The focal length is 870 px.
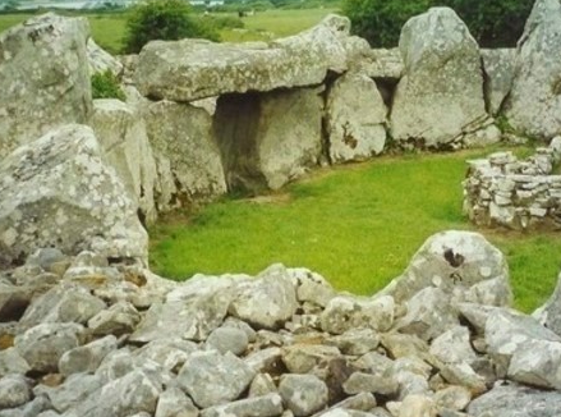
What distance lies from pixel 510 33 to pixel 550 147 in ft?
40.3

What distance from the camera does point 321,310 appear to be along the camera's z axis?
6009 millimetres

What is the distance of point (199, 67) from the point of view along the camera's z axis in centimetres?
1591

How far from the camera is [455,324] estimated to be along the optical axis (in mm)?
5484

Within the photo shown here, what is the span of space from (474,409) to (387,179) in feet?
45.2

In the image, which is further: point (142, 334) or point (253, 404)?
point (142, 334)

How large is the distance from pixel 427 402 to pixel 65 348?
2.28 meters

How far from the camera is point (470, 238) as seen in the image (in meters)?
6.66

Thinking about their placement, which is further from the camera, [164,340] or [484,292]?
[484,292]

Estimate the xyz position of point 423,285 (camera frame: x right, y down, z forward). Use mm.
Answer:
(1033, 558, 6268)

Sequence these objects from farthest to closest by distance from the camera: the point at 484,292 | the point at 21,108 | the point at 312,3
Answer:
the point at 312,3 > the point at 21,108 > the point at 484,292

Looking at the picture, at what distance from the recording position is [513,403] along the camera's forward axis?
420 centimetres

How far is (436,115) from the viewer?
20420 millimetres

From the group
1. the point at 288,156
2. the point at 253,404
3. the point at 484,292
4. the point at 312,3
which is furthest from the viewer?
the point at 312,3

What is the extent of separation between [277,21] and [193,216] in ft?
89.2

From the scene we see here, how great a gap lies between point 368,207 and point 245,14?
3378 centimetres

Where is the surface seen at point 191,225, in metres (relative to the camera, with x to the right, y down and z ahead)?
(-1.52, 0.29, 14.96)

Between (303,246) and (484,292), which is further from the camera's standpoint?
(303,246)

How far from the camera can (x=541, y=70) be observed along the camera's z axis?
20704mm

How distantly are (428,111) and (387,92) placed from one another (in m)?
1.14

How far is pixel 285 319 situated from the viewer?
571 cm

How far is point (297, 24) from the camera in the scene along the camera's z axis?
36939mm

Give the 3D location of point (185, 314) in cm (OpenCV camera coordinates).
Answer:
(-60, 67, 563)
